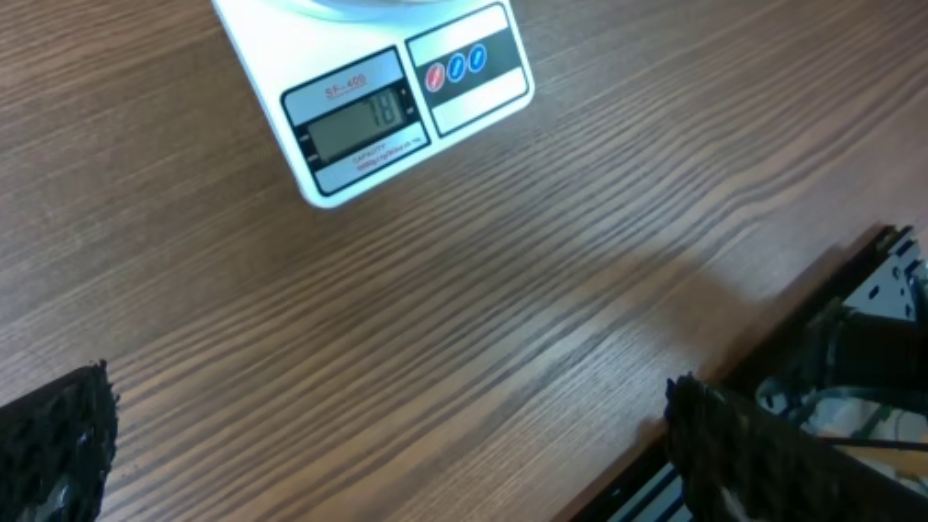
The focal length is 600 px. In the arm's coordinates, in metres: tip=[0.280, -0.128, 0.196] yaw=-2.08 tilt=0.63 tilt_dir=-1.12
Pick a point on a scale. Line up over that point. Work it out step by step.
Scale: at (386, 81)
Spot straight below the gripper: (236, 279)
Error right in the picture ≈ 0.069 m
Error up in the picture ≈ 0.099 m
Picture right, in the arm's axes = (cos(yaw), sin(yaw)) = (cos(-2.08), sin(-2.08)) = (-0.487, -0.873)
Picture up, in the arm's axes = (-sin(yaw), cos(yaw)) = (0.873, -0.487)
Move = error right * picture right + error up * picture up = 0.069 * (-0.487, -0.873) + 0.099 * (0.873, -0.487) = (0.053, -0.108) m
Target = tip + move = (0.280, -0.128) + (0.053, -0.108) = (0.333, -0.236) m
Length of the move = sqrt(0.053^2 + (-0.108)^2) = 0.120 m
Lined up already (within 0.02 m)? 0.120 >= 0.02, so no
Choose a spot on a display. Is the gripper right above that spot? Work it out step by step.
Display: at (370, 118)
Spot straight below the gripper: (236, 279)
Error right in the picture ≈ 0.062 m
Error up in the picture ≈ 0.080 m
Picture right, in the arm's axes = (cos(yaw), sin(yaw)) = (cos(-2.08), sin(-2.08)) = (-0.487, -0.873)
Picture up, in the arm's axes = (-sin(yaw), cos(yaw)) = (0.873, -0.487)
Move = error right * picture right + error up * picture up = 0.062 * (-0.487, -0.873) + 0.080 * (0.873, -0.487) = (0.040, -0.093) m
Target = tip + move = (0.280, -0.128) + (0.040, -0.093) = (0.320, -0.221) m
Length of the move = sqrt(0.040^2 + (-0.093)^2) = 0.101 m
Lined up (within 0.02 m)? 0.101 >= 0.02, so no
